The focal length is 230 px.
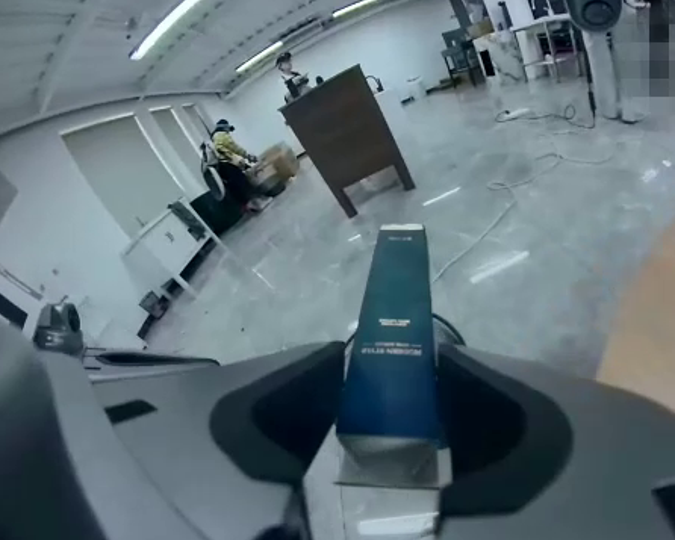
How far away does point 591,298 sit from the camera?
35.8cm

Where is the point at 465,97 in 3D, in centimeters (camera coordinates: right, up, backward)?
(172.4, 243.9, -233.8)

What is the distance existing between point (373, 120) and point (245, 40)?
15.494ft

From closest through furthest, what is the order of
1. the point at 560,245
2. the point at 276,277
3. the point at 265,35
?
1. the point at 560,245
2. the point at 276,277
3. the point at 265,35

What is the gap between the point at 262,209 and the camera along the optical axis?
3.12m

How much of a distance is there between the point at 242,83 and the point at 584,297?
6.82m

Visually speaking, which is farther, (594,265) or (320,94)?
(320,94)

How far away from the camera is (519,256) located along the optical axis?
566mm

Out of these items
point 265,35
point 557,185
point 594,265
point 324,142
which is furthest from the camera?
point 265,35

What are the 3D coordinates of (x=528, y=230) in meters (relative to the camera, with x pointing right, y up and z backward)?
(0.638, 0.116, -0.594)

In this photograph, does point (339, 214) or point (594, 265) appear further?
point (339, 214)

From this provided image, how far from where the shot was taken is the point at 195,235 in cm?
304.8

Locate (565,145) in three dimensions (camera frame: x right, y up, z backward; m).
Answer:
(1.146, 0.613, -0.697)

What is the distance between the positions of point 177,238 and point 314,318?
9.017 ft

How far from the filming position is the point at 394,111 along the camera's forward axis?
7.186 ft

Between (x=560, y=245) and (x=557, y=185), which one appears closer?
(x=560, y=245)

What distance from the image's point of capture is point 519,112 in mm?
1153

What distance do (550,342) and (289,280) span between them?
1.16 meters

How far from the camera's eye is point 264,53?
3.62 metres

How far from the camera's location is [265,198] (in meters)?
3.20

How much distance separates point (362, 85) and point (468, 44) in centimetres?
365.5

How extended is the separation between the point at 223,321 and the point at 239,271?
54.9 cm

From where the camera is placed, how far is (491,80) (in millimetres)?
2167
